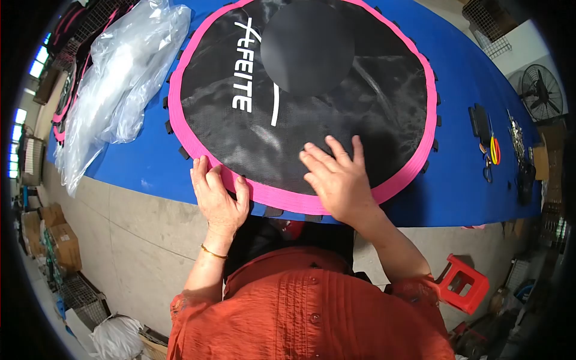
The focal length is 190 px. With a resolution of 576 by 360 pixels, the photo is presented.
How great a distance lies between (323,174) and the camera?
31.9 centimetres

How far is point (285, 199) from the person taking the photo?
358mm

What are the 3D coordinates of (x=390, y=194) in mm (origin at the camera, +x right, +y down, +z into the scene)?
(199, 33, 350)

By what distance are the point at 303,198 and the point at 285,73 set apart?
28.0cm

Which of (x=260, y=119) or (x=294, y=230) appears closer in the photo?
(x=260, y=119)

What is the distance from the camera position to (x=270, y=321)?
0.17 meters

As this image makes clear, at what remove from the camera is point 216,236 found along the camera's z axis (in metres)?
0.33

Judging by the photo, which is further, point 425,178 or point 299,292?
point 425,178

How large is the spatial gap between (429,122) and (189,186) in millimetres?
603

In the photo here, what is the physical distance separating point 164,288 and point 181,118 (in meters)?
1.54

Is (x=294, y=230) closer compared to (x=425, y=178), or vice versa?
(x=425, y=178)

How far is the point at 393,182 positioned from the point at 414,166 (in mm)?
75

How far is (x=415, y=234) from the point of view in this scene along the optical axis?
1.16 metres

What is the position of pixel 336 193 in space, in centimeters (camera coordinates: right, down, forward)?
(6.9, 2.5, 30.2)

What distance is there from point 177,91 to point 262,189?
0.32 m

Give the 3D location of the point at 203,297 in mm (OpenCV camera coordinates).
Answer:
(-185, 239, 282)

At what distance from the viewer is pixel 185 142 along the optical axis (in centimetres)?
34.7

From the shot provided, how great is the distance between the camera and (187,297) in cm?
26.0

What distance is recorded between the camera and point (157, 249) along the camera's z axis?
102.9 centimetres

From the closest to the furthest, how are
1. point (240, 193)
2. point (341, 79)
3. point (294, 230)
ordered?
point (240, 193)
point (341, 79)
point (294, 230)

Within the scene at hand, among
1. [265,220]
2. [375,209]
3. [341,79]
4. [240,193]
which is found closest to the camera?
[375,209]

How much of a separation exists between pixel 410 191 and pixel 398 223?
0.274 feet

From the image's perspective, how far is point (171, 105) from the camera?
0.35 m
